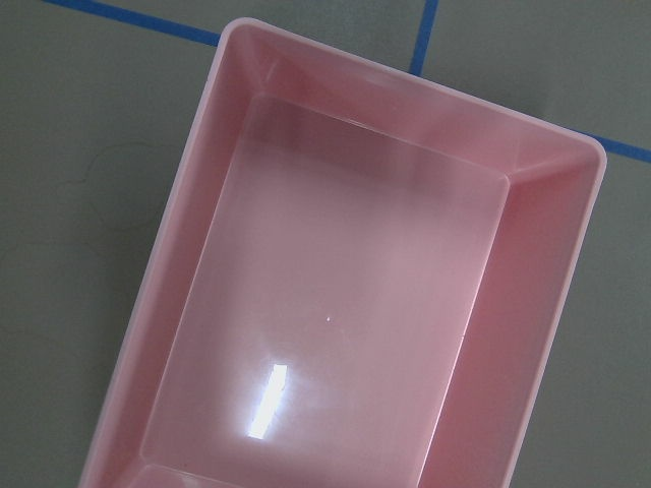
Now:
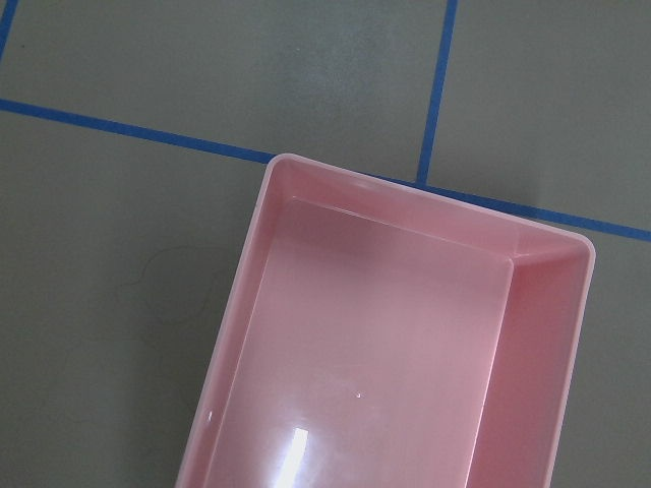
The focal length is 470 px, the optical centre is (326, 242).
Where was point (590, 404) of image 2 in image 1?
[580, 339]
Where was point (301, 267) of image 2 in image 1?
[270, 174]
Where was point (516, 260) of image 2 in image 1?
[513, 177]
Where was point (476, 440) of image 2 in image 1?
[453, 372]
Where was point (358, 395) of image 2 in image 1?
[327, 319]
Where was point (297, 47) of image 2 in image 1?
out of view
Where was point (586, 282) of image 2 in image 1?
[593, 195]
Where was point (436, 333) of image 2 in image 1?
[418, 256]
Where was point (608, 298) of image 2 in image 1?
[611, 226]
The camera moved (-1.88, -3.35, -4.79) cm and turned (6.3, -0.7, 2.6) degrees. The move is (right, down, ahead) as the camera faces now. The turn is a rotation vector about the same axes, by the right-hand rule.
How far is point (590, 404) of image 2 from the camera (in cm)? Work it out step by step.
Match in image 1: (580, 339)
Lens distortion: small
Corrected for the turn = (580, 339) rotated by (-6.3, 0.7, -2.6) degrees = (600, 383)
Disparity in y = 383 - 404 = -21 px
Pixels from centre = 383 - 242 = 141 px
Depth = (focal length * move down - pixels from centre * move ahead) / disparity = (470 * (-3.35) - 141 * (-4.79)) / (-21) = (-1574.5 - (-675.39)) / (-21) = -899.11 / (-21) = 42.8 cm
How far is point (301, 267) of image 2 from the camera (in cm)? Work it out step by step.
Match in image 1: (270, 174)
Lens distortion: small
Corrected for the turn = (270, 174) rotated by (-6.3, 0.7, -2.6) degrees = (274, 229)
Disparity in y = 229 - 267 = -38 px
Pixels from centre = 229 - 242 = -13 px
Depth = (focal length * move down - pixels from centre * move ahead) / disparity = (470 * (-3.35) - (-13) * (-4.79)) / (-38) = (-1574.5 - 62.27) / (-38) = -1636.77 / (-38) = 43.1 cm
